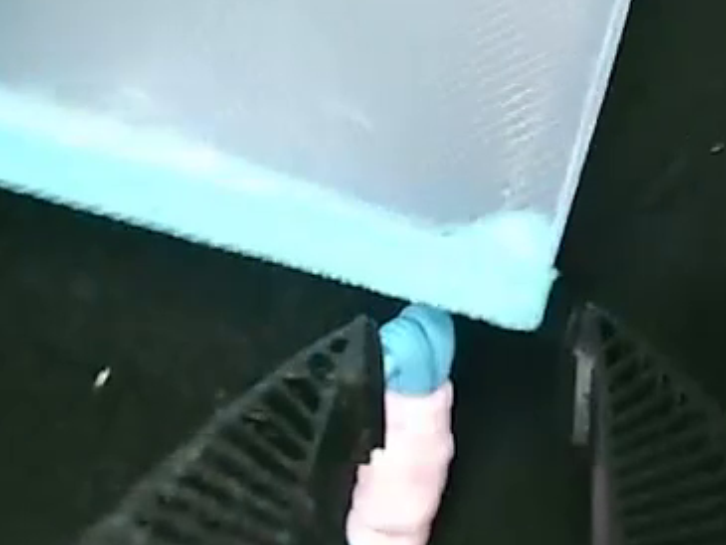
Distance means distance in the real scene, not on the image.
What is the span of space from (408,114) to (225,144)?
0.035m

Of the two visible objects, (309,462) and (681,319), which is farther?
(681,319)

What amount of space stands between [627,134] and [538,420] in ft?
0.191

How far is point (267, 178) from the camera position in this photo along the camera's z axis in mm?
170

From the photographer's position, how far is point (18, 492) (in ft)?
0.594

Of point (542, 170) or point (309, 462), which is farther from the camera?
point (542, 170)

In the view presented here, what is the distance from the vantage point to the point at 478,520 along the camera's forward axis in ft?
0.580

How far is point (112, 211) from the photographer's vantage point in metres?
0.165

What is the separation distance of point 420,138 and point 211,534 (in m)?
0.095

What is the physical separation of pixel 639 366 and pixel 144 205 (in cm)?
9.2

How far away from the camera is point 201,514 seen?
0.096 m

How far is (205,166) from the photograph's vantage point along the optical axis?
171mm

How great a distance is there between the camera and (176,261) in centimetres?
17.5

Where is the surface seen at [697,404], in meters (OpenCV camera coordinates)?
(0.041, 0.016, 0.109)

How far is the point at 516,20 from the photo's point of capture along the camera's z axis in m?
0.165

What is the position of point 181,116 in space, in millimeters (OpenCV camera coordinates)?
(-34, -29, 171)

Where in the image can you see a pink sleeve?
(402,460)
